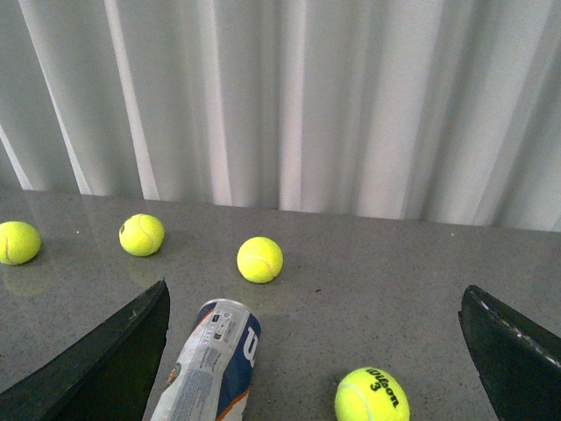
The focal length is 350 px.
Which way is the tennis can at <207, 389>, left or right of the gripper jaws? Left.
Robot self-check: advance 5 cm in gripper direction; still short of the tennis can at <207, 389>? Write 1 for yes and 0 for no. 1
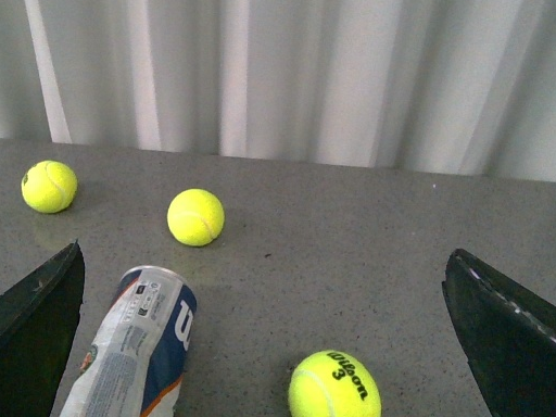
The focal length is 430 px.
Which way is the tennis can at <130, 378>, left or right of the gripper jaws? Left.
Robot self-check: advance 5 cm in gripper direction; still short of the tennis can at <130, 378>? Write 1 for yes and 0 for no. 1
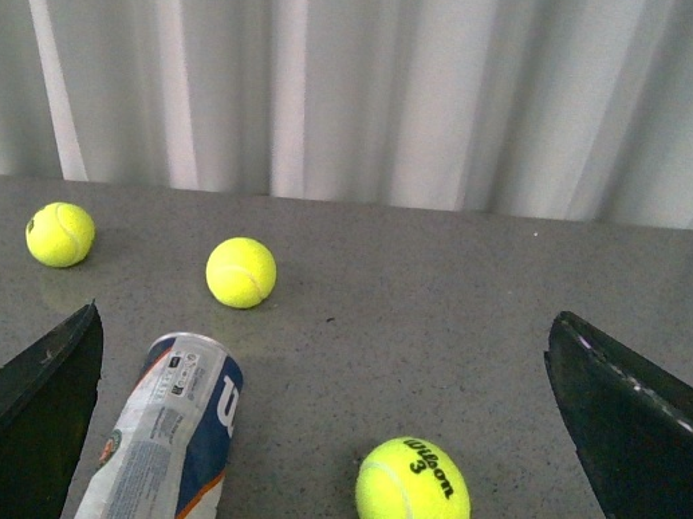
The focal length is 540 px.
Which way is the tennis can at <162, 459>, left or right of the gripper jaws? Left.
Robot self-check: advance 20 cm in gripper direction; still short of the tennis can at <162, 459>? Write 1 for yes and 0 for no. 0
